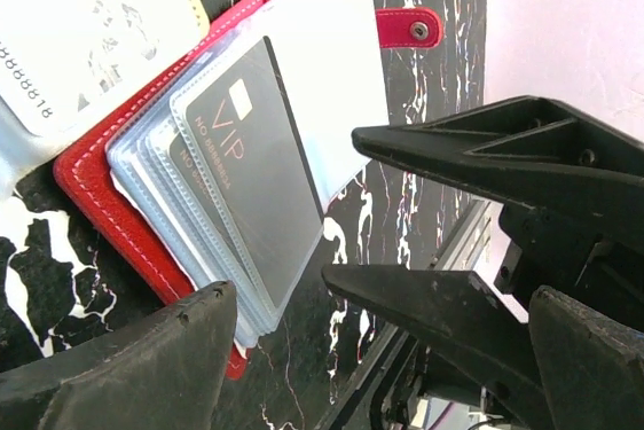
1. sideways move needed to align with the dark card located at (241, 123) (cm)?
4.6 centimeters to the left
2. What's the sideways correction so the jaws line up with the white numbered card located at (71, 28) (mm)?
67 millimeters to the left
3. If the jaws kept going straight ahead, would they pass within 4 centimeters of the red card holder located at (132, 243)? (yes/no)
No
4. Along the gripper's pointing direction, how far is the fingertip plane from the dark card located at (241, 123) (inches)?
Roughly 1.9 inches
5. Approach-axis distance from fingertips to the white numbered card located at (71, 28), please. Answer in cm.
Roughly 2.2 centimeters
